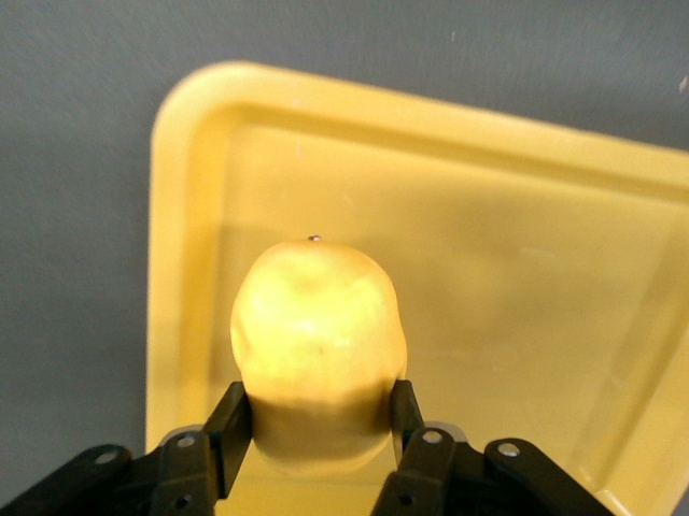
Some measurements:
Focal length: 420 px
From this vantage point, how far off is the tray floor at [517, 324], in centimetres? around 24.3 cm
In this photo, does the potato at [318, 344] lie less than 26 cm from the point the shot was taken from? yes
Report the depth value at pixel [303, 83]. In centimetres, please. around 17.0 cm
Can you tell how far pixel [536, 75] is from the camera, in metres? around 0.198 m
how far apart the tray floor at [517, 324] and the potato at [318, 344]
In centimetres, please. around 16.1 cm
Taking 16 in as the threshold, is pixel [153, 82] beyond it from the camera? no
